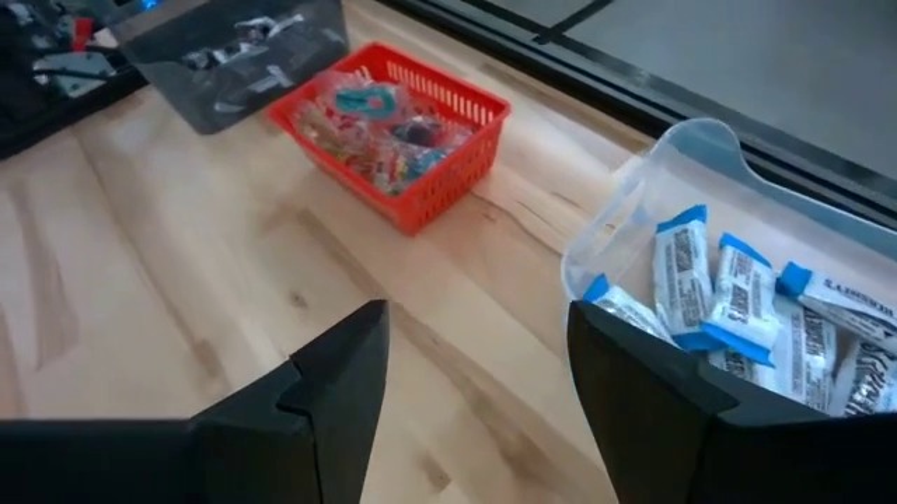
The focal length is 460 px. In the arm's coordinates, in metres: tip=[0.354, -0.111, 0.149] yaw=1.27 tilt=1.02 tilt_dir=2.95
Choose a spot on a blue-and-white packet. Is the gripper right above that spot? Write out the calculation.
Blue-and-white packet: at (843, 303)
Going straight down, the gripper lands at: (521, 469)
Error right in the picture ≈ 0.166 m
Error up in the picture ≈ 0.064 m
Picture right, in the arm's axes = (cos(yaw), sin(yaw)) = (cos(1.27), sin(1.27)) = (0.296, 0.955)
Picture up, in the arm's axes = (-sin(yaw), cos(yaw)) = (-0.955, 0.296)
Move = error right × picture right + error up × picture up = 0.166 × (0.296, 0.955) + 0.064 × (-0.955, 0.296) = (-0.012, 0.177) m
Target = tip + move = (0.354, -0.111) + (-0.012, 0.177) = (0.342, 0.066) m
Length of the move = √((-0.012)² + 0.177²) = 0.177 m
Lined up (within 0.02 m)? 0.177 ≥ 0.02, so no
